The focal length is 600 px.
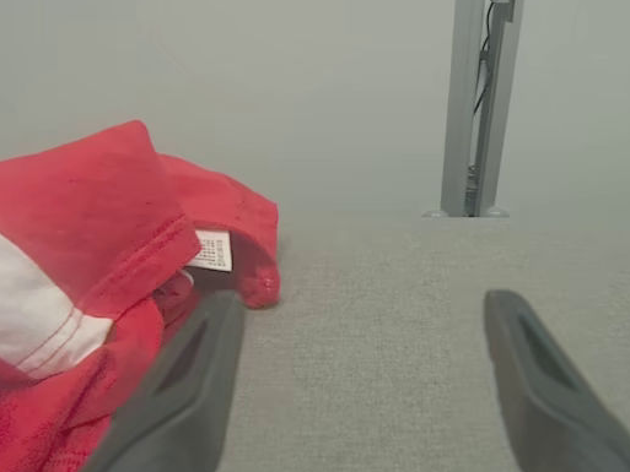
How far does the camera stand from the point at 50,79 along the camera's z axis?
2.295ft

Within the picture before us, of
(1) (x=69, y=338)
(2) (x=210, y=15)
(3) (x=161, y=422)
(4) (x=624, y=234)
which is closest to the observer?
(3) (x=161, y=422)

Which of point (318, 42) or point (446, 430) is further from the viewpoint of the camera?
point (318, 42)

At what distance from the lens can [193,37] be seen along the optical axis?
26.11 inches

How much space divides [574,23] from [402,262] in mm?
417

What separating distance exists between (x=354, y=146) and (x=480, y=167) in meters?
0.156

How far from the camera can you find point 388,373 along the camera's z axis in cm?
28.1

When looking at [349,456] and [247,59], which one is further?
[247,59]

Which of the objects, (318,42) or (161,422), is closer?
(161,422)

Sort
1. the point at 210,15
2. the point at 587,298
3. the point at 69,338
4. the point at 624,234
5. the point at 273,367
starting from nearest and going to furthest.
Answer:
the point at 69,338
the point at 273,367
the point at 587,298
the point at 624,234
the point at 210,15

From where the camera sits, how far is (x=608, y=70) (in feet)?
2.117

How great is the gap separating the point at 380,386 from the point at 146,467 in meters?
0.211

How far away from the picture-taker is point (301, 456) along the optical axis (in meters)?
0.242

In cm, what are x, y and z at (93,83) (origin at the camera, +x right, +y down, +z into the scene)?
(-24.5, -17.0, 69.9)

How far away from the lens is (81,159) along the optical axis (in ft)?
0.844

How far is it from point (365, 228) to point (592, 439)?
359 millimetres

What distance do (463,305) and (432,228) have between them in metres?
0.109

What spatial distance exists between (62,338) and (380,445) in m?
0.128

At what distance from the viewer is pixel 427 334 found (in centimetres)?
30.6

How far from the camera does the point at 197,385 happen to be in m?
0.084

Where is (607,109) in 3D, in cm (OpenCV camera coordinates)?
(33.4, -14.4, 66.6)

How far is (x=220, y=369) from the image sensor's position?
9.1cm

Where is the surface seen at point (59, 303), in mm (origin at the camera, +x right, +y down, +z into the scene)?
(-95, 25, 236)
